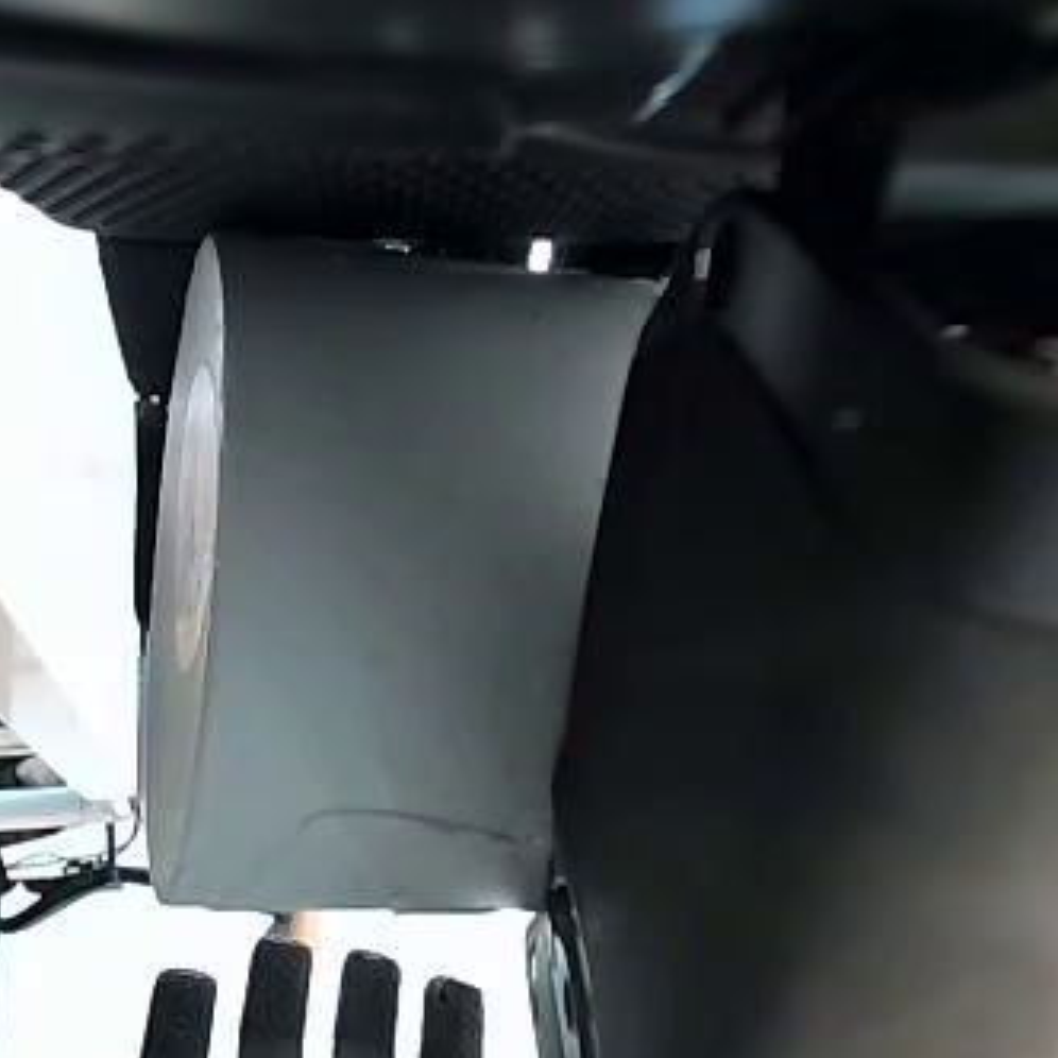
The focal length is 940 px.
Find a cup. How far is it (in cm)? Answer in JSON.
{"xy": [396, 562], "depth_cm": 7.3}
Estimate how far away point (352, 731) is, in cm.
7.4
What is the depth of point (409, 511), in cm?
7.4
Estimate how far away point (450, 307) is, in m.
0.077
